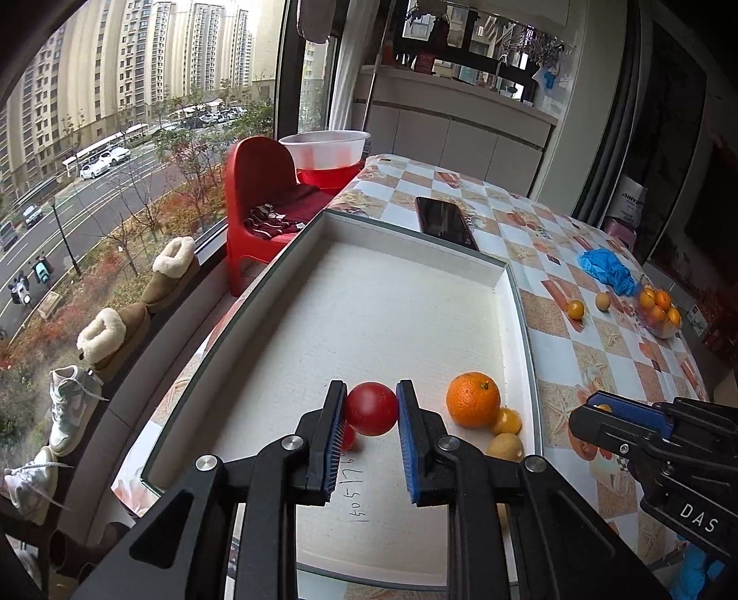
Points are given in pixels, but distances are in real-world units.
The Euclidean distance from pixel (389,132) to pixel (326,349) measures 162 cm.
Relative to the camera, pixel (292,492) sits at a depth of 6 cm.
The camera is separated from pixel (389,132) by 140 cm.
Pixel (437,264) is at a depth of 30 cm.
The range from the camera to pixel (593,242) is 52 cm.
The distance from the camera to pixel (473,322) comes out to 26 cm.
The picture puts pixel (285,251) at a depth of 23 cm.
